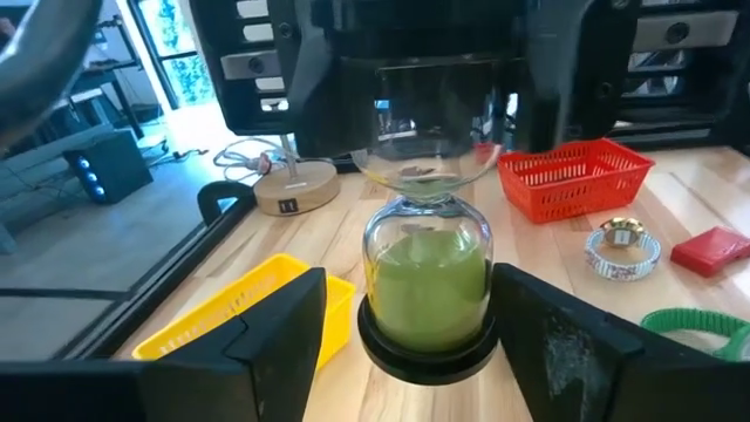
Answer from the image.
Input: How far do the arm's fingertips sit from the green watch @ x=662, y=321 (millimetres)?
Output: 294 millimetres
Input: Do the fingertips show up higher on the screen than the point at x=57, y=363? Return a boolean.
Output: True
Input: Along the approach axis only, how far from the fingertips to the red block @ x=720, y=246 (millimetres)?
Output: 223 millimetres
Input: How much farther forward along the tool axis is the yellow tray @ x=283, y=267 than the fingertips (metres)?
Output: 0.244 metres
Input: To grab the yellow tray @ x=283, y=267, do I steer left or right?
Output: Left
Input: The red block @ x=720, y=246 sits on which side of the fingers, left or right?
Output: Right
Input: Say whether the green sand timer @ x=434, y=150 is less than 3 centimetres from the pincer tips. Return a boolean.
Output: False
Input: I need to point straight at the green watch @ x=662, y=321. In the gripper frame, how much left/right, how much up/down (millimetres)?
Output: 215 millimetres to the right; 126 millimetres down
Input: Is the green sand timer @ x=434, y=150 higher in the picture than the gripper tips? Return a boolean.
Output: True
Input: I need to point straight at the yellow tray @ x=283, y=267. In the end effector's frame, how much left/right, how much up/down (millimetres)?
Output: 106 millimetres to the left; 125 millimetres down
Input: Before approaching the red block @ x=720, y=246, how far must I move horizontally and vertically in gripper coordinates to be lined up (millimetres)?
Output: 308 millimetres to the right; 92 millimetres down
